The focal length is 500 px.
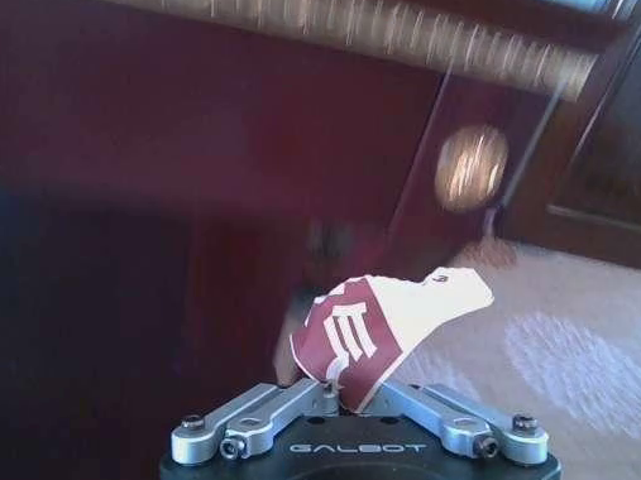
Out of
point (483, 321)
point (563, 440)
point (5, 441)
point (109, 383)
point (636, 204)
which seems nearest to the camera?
point (5, 441)

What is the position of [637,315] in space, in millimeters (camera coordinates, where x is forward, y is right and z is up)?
(1658, 1072, -255)

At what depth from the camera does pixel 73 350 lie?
2.702 ft

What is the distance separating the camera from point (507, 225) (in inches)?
75.13

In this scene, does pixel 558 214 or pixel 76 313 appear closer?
pixel 76 313

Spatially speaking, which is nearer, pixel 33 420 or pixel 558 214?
pixel 33 420

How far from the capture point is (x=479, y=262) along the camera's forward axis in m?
1.725

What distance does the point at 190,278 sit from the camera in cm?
83.0

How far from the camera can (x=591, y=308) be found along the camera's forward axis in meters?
1.629

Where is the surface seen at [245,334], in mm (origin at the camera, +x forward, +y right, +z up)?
(898, -136, -172)

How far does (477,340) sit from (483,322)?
9.6 cm

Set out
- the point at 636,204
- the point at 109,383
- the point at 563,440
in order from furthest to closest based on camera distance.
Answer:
the point at 636,204 → the point at 563,440 → the point at 109,383

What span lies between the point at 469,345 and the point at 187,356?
77.5cm

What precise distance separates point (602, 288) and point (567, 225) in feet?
0.892

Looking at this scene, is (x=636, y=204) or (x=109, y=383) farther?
(x=636, y=204)

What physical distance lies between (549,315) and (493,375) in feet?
1.383

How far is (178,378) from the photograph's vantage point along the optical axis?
91.8cm

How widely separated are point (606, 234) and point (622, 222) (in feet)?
0.226

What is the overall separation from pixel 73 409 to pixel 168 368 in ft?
0.558

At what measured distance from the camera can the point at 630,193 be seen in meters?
1.827

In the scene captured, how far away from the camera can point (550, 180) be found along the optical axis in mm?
1823

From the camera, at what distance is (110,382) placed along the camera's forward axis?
0.871 metres

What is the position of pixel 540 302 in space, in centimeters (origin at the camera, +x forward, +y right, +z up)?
(158.9, 70.9, -20.2)
